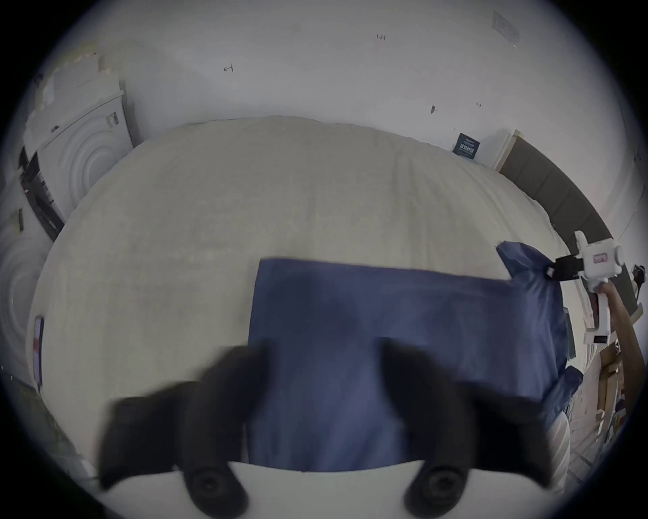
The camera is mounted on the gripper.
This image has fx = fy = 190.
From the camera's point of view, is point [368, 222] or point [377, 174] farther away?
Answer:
Point [377, 174]
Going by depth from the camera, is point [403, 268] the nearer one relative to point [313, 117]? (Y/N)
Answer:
Y
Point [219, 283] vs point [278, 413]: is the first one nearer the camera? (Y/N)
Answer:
N
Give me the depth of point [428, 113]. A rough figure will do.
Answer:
Around 0.68 m
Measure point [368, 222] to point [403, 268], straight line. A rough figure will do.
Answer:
Around 0.09 m
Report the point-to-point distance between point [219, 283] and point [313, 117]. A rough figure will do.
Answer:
Around 0.86 m
